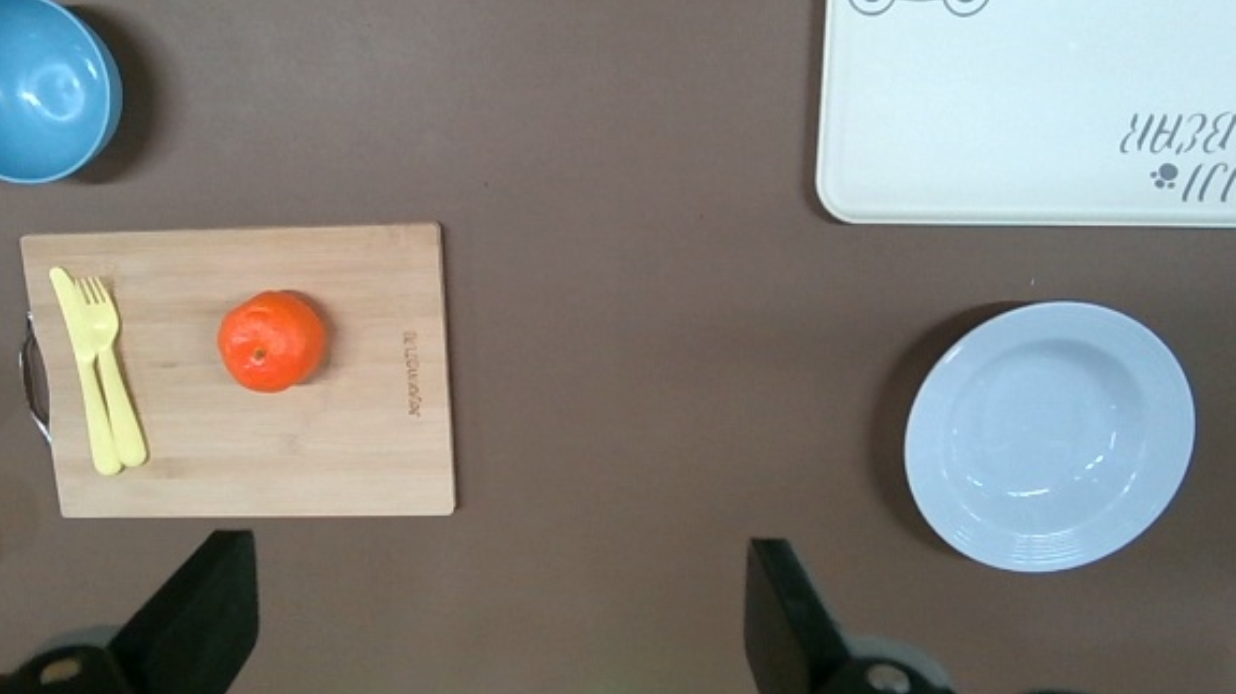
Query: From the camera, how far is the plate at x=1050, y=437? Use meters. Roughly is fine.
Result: About 0.67 meters
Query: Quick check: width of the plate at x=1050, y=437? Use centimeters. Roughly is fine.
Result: About 22 centimeters
